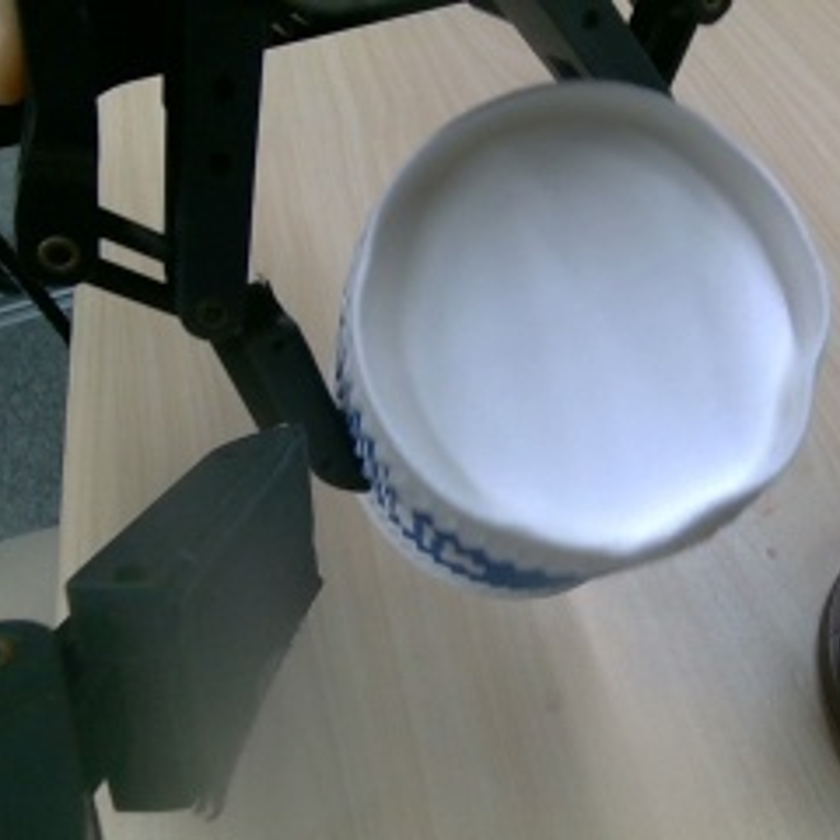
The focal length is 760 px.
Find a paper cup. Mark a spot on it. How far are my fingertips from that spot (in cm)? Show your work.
Where the fingertips would meet: at (590, 462), depth ~ 11.2 cm
Paper cup: at (586, 316), depth ~ 9.8 cm
Ahead = object depth - fingertip depth = 9.8 - 11.2 = -1.4 cm
Right of the fingertips ~ -0.2 cm
Down from the fingertips ~ -2.0 cm
Distance = sqrt(ahead**2 + right**2 + down**2) = sqrt((-1.4)**2 + (-0.2)**2 + (-2.0)**2) = 2.4 cm
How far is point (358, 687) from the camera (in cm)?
23.1
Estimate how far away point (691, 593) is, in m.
0.241
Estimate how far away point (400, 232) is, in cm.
9.6
